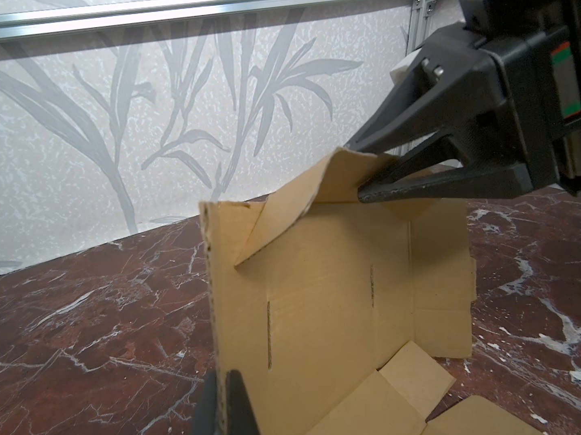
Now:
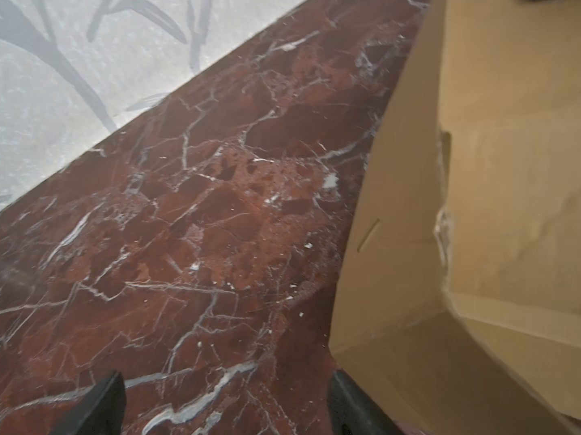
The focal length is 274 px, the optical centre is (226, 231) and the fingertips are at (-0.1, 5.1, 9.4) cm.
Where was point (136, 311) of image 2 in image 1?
[113, 386]
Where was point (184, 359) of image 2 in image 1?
out of view
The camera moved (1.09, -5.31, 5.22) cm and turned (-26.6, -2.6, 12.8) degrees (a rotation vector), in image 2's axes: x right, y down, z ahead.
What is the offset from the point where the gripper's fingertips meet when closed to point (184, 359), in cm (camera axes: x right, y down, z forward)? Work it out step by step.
Match in image 1: out of view, so can't triangulate
Depth ≈ 25.7 cm
Right of the camera ≈ -3.9 cm
Down from the camera ≈ 11.3 cm
From the fingertips = (right, down, depth) − fingertips = (-3.9, 11.3, 25.7) − (-0.1, 5.1, 9.4) = (-3.8, 6.2, 16.3) cm
Between the fingers? no
